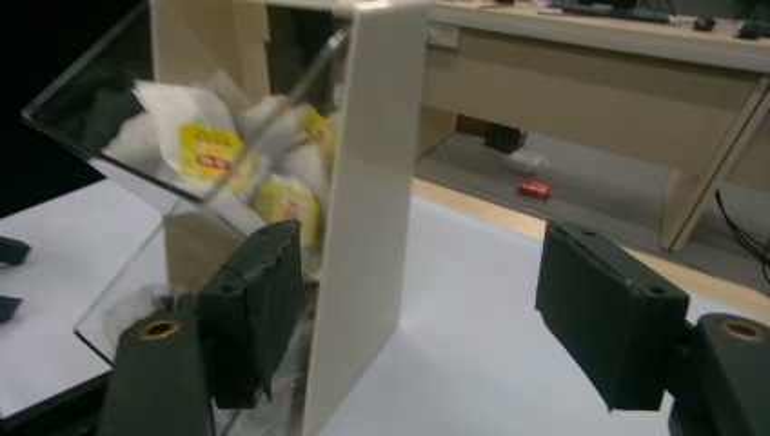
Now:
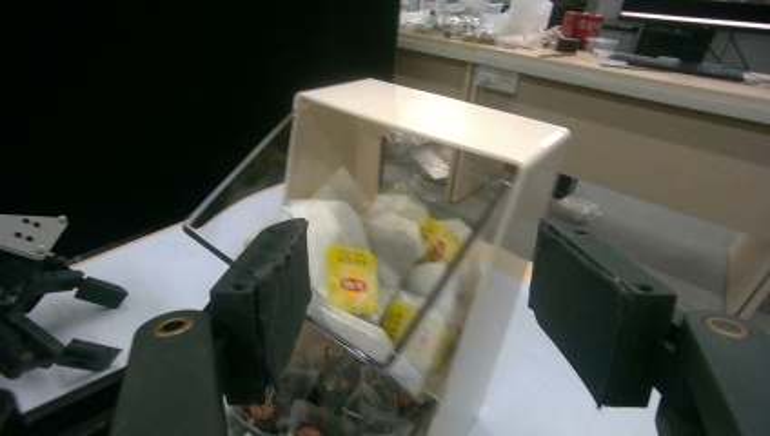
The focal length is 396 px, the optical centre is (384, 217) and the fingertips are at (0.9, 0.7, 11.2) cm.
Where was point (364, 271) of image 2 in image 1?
[226, 151]
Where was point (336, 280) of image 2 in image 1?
[191, 156]
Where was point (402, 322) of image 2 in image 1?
[274, 203]
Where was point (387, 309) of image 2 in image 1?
[257, 190]
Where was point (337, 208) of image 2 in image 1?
[199, 94]
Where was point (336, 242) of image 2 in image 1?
[193, 122]
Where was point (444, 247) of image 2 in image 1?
[323, 136]
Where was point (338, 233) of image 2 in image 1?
[196, 114]
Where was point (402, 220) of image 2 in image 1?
[275, 110]
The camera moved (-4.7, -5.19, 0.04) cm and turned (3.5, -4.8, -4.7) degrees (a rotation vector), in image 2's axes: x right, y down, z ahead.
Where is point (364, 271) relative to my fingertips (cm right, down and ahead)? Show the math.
Same point in image 1: (226, 151)
Lens distortion: small
Without the rotation = (226, 151) rotated by (-3.5, 4.8, 4.7) degrees = (269, 166)
Parallax in y = 166 - 271 = -105 px
Pixels from centre = 166 - 217 = -51 px
Depth = (focal length × move down - pixels from centre × move ahead) / parallax = (396 × (-5.19) - (-51) × 0.04) / (-105) = (-2055.24 - (-2.04)) / (-105) = -2053.2 / (-105) = 19.6 cm
Right of the camera = (x - centre x) × depth / focal length = (364 - 384) × 19.6 / 396 = -1.0 cm
Down from the camera = (y - centre y) × depth / focal length = (271 - 217) × 19.6 / 396 = 2.7 cm
Offset = (right, down, depth) - fingertips = (-1.0, 2.7, 19.6) - (0.9, 0.7, 11.2) = (-1.9, 2.0, 8.4) cm
Would closing now pinch that exact spot? no
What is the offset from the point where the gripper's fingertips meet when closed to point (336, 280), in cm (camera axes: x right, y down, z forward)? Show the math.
Same point in image 1: (191, 156)
Lens distortion: small
Without the rotation = (191, 156) rotated by (-3.5, 4.8, 4.7) degrees = (236, 169)
Parallax in y = 169 - 280 = -111 px
Pixels from centre = 169 - 217 = -48 px
Depth = (focal length × move down - pixels from centre × move ahead) / parallax = (396 × (-5.19) - (-48) × 0.04) / (-111) = (-2055.24 - (-1.92)) / (-111) = -2053.32 / (-111) = 18.5 cm
Right of the camera = (x - centre x) × depth / focal length = (336 - 384) × 18.5 / 396 = -2.2 cm
Down from the camera = (y - centre y) × depth / focal length = (280 - 217) × 18.5 / 396 = 2.9 cm
Offset = (right, down, depth) - fingertips = (-2.2, 2.9, 18.5) - (0.9, 0.7, 11.2) = (-3.1, 2.2, 7.3) cm
Would closing now pinch that exact spot? no
